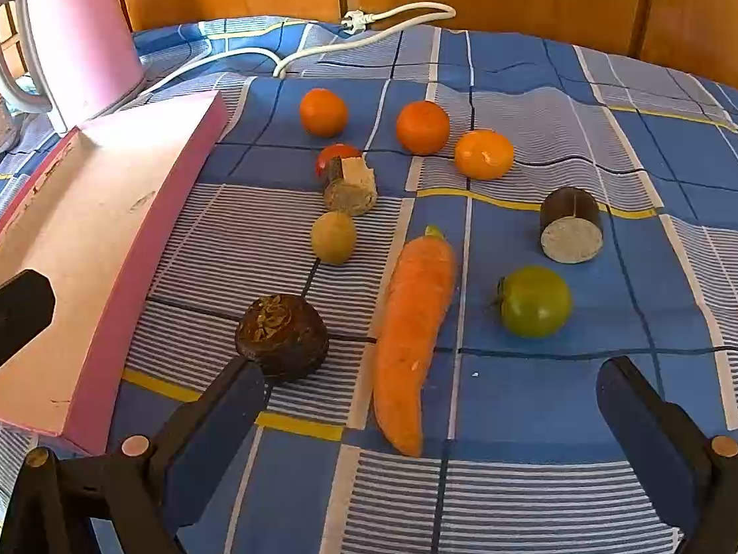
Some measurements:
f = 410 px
1. Sliding the green tomato located at 536,301 straight sideways out of the frame, which way is the longer trip, left or right?
[1] right
[2] left
2
2. Which is nearer to bumping into the top border of the picture: the red tomato located at 333,158 or the carrot?
[1] the carrot
[2] the red tomato
2
3. If this photo were printed on thin paper and viewed through the back against a light, would the yellowish fruit located at 333,237 appear to the left or right of the green tomato located at 536,301?
[1] left
[2] right
2
4. In the OpenGL convention, where the camera looks down the negative z axis, which object has the more negative z value, the red tomato located at 333,158 or the carrot?
[1] the red tomato
[2] the carrot
1
